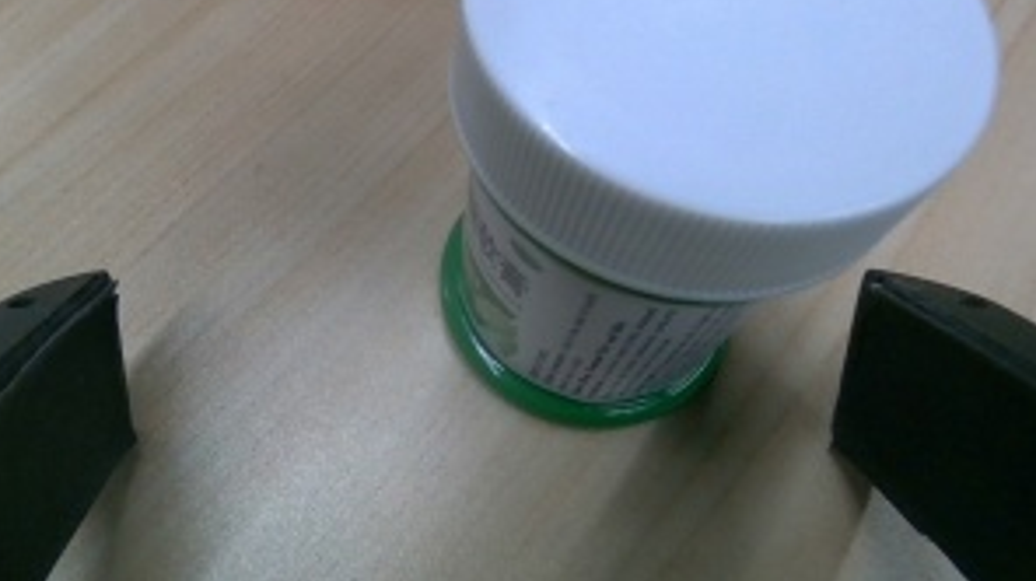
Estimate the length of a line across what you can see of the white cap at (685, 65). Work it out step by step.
Real size ≈ 3.9 cm
Edges: (466, 34), (989, 109)
Apparent size = √((989 − 466)² + (109 − 34)²) = 528 px
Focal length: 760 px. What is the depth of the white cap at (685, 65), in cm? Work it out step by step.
Depth = focal length × real size / apparent size = 760 × 3.9 / 528 = 5.6 cm
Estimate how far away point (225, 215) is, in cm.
11.3
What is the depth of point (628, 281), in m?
0.061
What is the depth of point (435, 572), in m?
0.091
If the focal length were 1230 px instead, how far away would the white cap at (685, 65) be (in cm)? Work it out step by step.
Depth = focal length × real size / apparent size = 1230 × 3.9 / 528 = 9.1 cm
